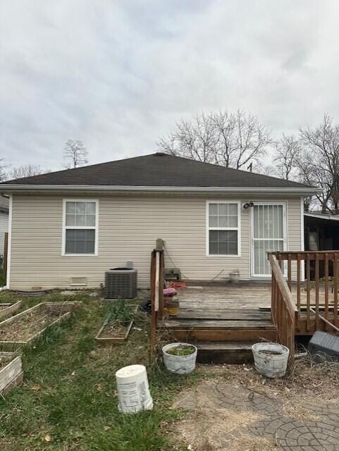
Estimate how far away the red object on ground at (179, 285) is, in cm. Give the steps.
Edges: (169, 285), (186, 285)
Physical size: about 36.0 cm
Apparent size = 186 - 169 = 17 px
Focal length: about 280 px
Depth = focal length * physical size / apparent size = 280 * 36.0 / 17 = 592.9 cm
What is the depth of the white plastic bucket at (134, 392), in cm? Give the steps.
Edges: (134, 364), (134, 413)
Physical size: about 38.5 cm
Apparent size = 413 - 364 = 49 px
Depth = focal length * physical size / apparent size = 280 * 38.5 / 49 = 220.0 cm
